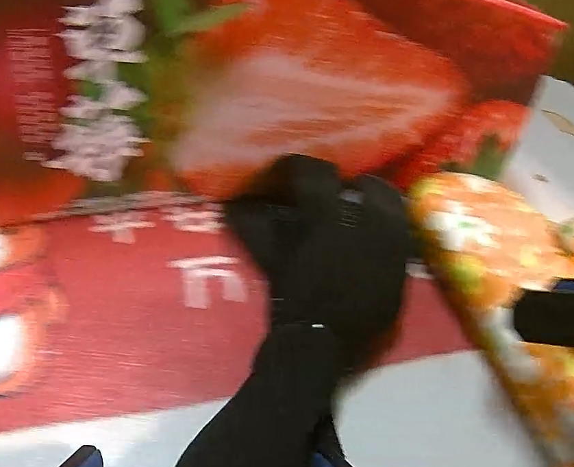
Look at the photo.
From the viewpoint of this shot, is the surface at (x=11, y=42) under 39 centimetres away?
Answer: yep
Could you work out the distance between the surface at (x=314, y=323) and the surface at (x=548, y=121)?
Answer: 40.0 centimetres
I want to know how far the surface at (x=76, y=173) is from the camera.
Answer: 20.6 centimetres
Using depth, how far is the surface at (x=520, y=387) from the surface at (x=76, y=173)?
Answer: 20.3 centimetres
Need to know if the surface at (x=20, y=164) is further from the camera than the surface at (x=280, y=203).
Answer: nope
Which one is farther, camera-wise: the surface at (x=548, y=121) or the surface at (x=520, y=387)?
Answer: the surface at (x=548, y=121)
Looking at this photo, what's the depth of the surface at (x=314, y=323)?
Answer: 18.2 centimetres
